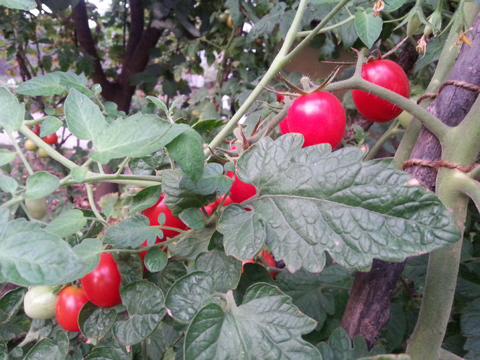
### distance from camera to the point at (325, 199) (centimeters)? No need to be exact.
22 cm

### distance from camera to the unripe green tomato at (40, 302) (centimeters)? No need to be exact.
29 cm

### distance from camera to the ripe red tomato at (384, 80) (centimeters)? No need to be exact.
29 cm

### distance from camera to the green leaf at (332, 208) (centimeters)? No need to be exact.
22 cm

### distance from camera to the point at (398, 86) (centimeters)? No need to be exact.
29 cm

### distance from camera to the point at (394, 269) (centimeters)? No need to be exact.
27 cm

